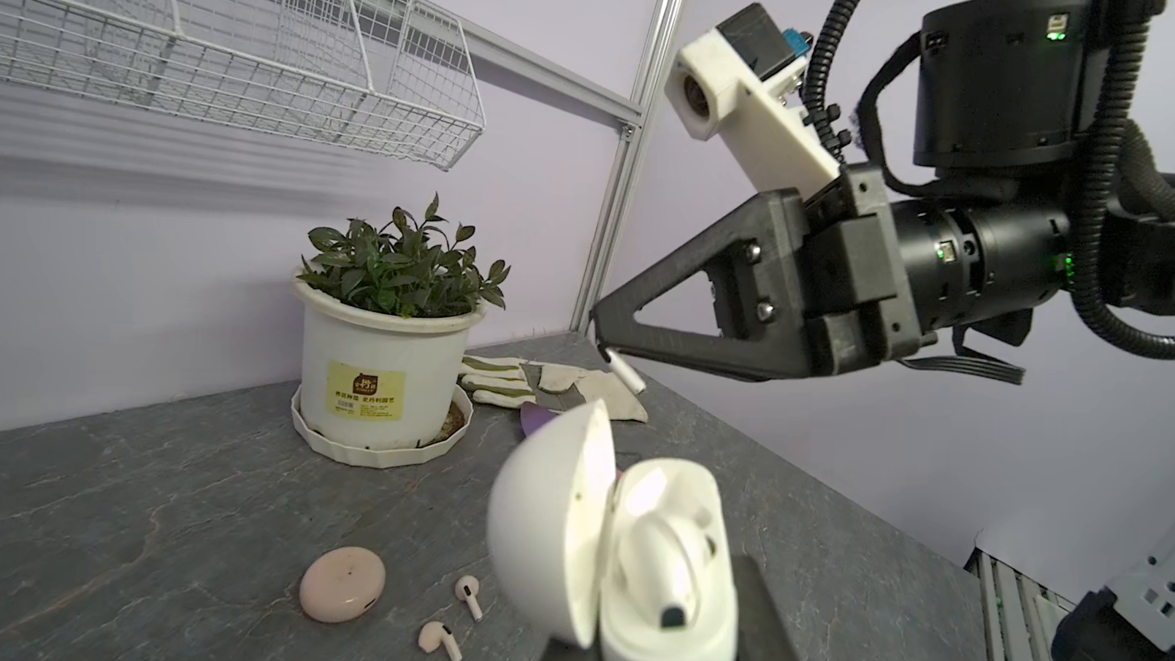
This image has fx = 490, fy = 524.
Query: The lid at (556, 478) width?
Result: 1.8 cm
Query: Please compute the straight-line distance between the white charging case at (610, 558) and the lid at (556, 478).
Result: 1.4 cm
